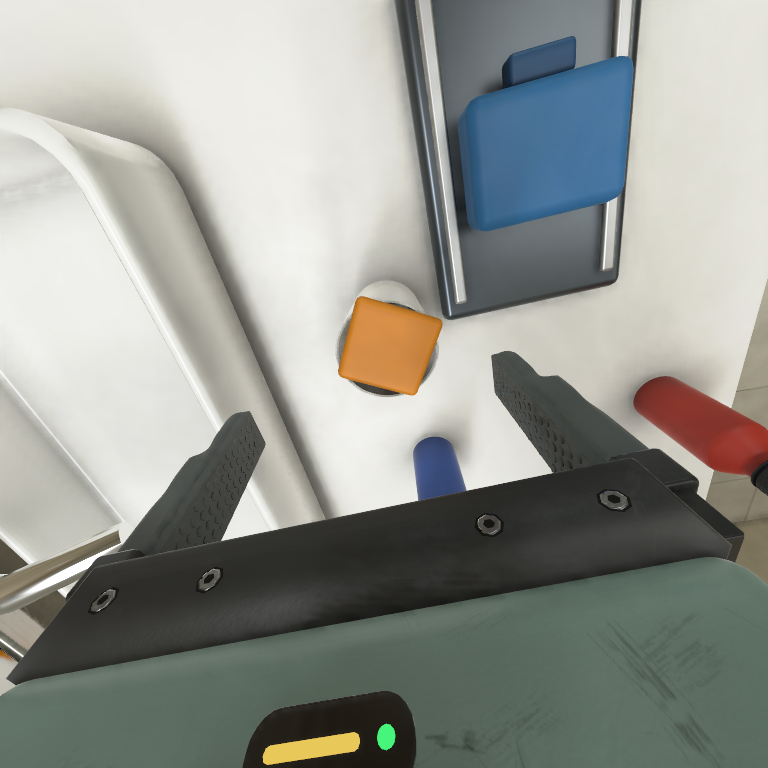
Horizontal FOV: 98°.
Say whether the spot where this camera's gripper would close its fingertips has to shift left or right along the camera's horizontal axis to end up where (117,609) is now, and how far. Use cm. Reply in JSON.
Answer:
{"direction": "left", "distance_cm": 4.2}

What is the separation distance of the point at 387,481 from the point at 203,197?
0.309 meters

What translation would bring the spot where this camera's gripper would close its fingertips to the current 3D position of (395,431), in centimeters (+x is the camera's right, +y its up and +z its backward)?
(1.7, -4.1, -18.6)

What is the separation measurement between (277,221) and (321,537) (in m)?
0.254

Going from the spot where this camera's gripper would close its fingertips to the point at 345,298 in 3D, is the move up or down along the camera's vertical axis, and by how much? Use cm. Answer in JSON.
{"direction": "up", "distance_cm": 8.0}

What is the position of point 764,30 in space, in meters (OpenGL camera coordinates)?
(0.235, 0.219, -0.204)

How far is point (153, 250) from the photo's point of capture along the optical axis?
0.198 metres

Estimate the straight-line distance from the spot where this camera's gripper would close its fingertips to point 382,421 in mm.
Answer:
183

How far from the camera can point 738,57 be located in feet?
0.688

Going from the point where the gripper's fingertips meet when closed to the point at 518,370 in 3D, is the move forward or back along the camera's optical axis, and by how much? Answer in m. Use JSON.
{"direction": "back", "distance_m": 0.027}

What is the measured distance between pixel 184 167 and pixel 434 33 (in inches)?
7.26

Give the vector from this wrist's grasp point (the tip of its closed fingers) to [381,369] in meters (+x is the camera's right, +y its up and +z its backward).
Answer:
(0.004, 0.017, -0.047)

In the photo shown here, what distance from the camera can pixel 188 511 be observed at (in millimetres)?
100

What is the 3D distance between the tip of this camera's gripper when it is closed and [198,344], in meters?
0.143

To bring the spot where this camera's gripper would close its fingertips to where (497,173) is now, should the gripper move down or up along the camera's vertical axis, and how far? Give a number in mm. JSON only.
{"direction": "up", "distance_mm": 131}

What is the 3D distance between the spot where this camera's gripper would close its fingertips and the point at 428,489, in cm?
15.6

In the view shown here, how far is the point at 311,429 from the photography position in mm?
338

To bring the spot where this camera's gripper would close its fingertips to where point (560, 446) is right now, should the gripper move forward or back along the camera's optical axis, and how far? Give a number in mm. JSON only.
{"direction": "back", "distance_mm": 59}

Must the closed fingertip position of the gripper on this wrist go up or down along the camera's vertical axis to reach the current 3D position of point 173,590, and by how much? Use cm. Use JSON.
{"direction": "down", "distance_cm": 2.9}

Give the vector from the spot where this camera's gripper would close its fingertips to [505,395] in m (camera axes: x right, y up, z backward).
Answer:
(0.055, 0.003, 0.019)
